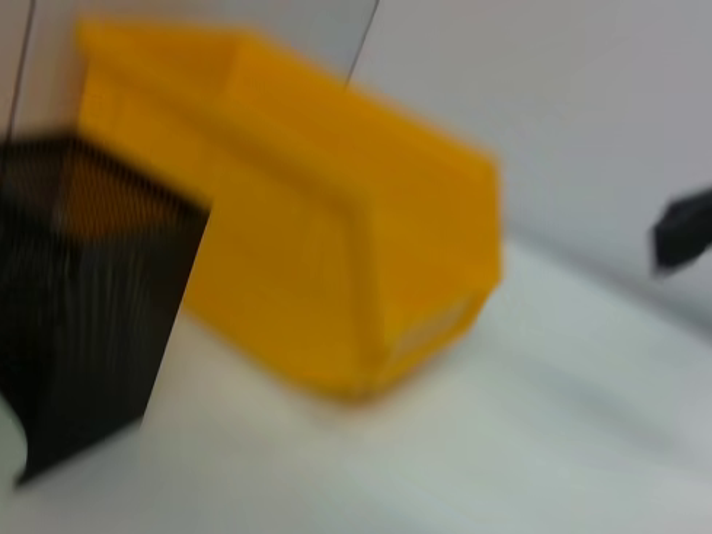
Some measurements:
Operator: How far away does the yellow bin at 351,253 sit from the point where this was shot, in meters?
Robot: roughly 0.389 meters
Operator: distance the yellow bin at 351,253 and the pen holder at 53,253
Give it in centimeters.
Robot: roughly 15.4 centimeters
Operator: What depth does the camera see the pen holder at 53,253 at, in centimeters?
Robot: roughly 27.4 centimeters
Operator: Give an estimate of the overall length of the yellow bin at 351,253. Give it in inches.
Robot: roughly 9.5 inches
